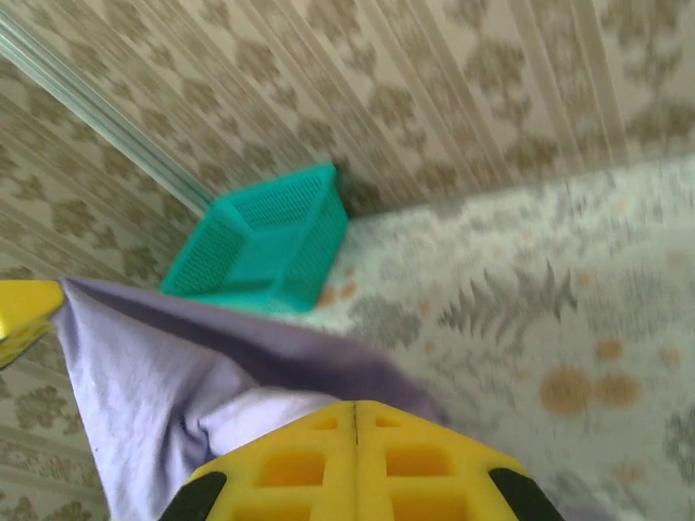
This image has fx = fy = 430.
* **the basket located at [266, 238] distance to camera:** 0.88m
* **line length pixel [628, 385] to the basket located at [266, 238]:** 0.68m
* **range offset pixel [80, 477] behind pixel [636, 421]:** 0.36m
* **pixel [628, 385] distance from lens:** 0.36m
